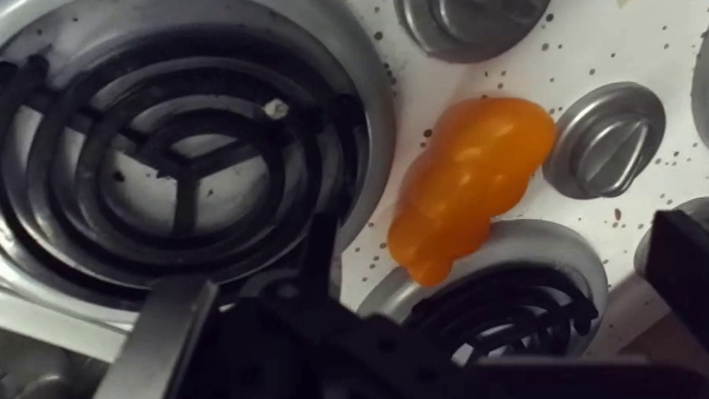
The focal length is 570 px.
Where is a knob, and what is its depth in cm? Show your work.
Location: (609, 140)
Endpoints: (560, 193), (648, 88)
Size in pixels = √((648 - 560)² + (193 - 88)²) = 137 px
Actual size ≈ 5.3 cm
Distance from the camera = focal length · actual size / size in pixels = 570 · 5.3 / 137 = 22.1 cm
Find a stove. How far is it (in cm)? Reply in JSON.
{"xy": [623, 38], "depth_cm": 20.9}
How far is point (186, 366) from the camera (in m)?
0.09
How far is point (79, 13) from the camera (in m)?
0.15
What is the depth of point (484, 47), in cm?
18.4
